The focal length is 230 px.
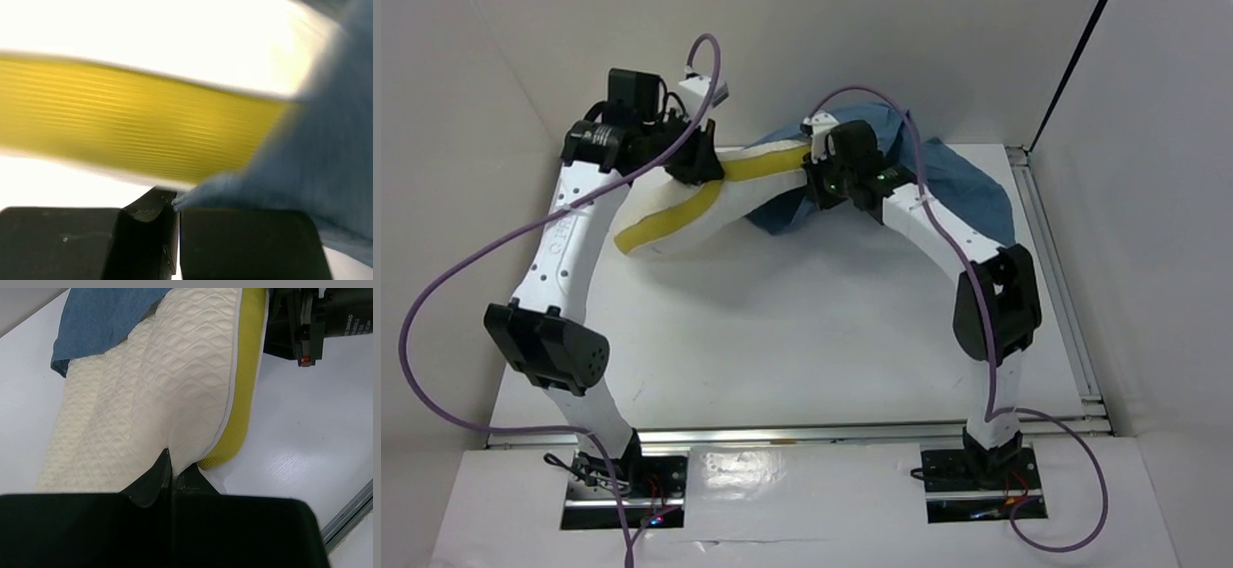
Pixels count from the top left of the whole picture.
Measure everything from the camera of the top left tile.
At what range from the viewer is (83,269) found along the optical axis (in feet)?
0.093

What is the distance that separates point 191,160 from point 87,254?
7.5 centimetres

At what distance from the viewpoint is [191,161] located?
0.340 feet

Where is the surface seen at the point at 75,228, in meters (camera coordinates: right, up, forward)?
(-0.016, -0.013, 0.032)

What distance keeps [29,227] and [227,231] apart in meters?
0.028

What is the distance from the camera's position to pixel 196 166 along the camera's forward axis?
0.340 feet

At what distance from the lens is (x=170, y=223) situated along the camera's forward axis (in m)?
0.041

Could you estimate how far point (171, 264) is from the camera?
0.251 feet

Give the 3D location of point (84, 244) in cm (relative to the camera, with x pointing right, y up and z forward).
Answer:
(-1.4, -1.4, 3.0)

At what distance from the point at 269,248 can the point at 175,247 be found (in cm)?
2.9

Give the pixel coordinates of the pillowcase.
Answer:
(315,146)

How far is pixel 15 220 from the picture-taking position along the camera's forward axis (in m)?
0.032

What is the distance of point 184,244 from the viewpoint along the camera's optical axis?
3.0 cm

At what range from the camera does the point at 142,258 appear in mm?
50

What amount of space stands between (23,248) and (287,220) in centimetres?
3.6
